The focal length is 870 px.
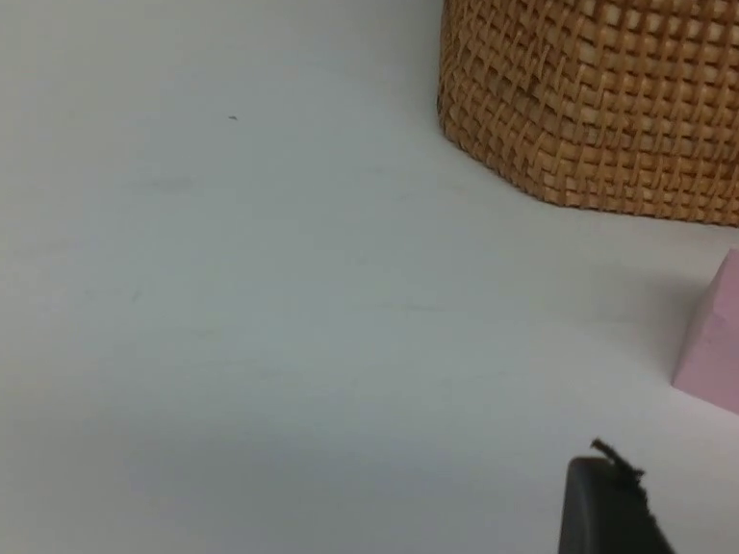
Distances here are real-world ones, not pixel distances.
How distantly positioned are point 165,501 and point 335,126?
0.583 feet

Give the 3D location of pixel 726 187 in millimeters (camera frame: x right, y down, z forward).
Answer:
(129, -32, 316)

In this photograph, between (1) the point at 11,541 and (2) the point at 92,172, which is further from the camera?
(2) the point at 92,172

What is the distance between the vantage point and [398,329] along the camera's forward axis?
0.274 m

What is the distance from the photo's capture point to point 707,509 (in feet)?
0.793

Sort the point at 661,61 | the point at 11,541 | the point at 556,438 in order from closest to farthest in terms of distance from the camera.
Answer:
the point at 11,541
the point at 556,438
the point at 661,61

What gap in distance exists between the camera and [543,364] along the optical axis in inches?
10.70

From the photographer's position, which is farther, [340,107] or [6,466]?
[340,107]

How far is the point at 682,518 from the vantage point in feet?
0.781

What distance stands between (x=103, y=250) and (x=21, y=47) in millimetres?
125

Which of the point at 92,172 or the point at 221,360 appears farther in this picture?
the point at 92,172

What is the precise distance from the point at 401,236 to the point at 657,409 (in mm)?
102

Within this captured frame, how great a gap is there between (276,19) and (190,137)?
100 mm

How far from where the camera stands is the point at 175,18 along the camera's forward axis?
38.9 cm

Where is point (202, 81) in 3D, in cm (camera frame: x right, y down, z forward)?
(-6.8, -8.0, 35.6)

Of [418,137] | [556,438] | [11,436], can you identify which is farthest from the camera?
[418,137]

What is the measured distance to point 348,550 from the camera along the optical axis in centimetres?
21.7

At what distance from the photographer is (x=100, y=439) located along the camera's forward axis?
0.754 ft

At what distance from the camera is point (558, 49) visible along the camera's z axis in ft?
0.945

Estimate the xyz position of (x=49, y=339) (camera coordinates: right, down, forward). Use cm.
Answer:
(-9.3, 1.8, 25.1)

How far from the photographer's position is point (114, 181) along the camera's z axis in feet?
0.999

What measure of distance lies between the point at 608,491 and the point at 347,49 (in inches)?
12.57

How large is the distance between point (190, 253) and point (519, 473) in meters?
0.126
